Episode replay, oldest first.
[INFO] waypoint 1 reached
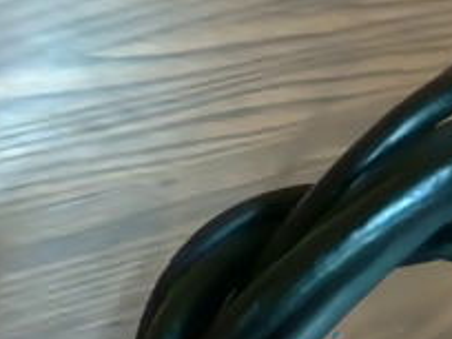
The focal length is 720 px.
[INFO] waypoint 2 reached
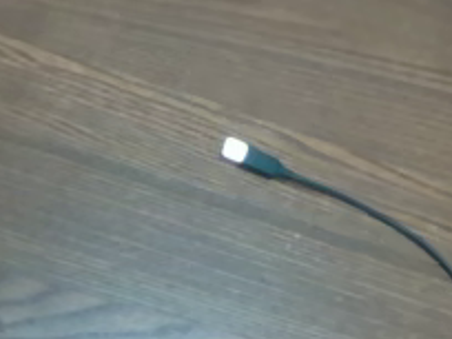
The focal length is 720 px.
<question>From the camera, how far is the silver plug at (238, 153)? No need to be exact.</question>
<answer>49 centimeters</answer>
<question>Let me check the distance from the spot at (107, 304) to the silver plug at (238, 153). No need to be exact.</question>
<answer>14 centimeters</answer>
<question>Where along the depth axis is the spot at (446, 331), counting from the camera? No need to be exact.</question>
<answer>48 centimeters</answer>
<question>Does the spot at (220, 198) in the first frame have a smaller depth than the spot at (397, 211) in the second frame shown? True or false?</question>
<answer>true</answer>
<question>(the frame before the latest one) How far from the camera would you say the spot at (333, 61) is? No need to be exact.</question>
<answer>36 centimeters</answer>
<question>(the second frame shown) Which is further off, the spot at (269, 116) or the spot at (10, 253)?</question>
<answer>the spot at (269, 116)</answer>
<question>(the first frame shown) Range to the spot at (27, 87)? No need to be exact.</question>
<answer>30 centimeters</answer>
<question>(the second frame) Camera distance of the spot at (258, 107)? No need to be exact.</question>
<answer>52 centimeters</answer>
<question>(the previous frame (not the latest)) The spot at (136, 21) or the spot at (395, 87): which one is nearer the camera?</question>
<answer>the spot at (136, 21)</answer>
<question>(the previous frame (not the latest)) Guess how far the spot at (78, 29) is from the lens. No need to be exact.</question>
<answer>31 centimeters</answer>
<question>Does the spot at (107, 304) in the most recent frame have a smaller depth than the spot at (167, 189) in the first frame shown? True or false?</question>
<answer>false</answer>
